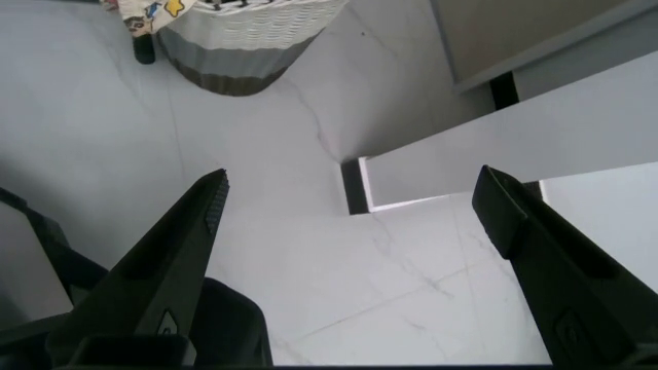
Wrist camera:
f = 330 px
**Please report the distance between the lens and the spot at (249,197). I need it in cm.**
81.9

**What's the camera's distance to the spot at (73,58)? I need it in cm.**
68.0

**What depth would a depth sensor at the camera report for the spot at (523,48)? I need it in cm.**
104.1

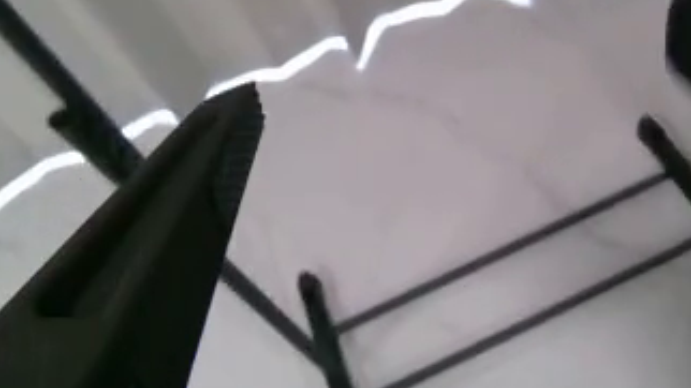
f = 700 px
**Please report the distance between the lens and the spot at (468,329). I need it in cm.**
120.4

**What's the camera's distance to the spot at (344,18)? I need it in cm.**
156.1

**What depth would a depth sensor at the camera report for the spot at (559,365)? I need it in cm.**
112.4

